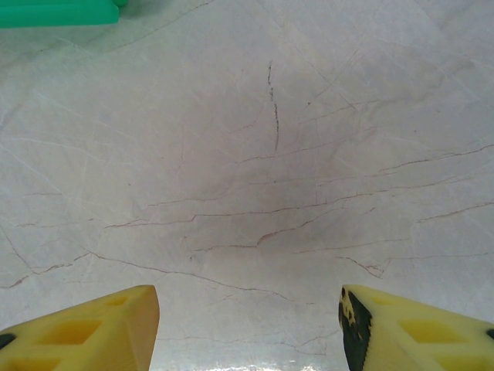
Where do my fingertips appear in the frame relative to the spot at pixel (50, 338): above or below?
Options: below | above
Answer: above
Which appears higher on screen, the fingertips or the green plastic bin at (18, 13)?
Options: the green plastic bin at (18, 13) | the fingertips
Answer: the green plastic bin at (18, 13)
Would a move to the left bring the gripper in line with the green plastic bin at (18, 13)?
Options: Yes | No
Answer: Yes
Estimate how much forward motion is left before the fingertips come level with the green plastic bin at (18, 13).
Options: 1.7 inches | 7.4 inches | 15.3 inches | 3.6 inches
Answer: 3.6 inches
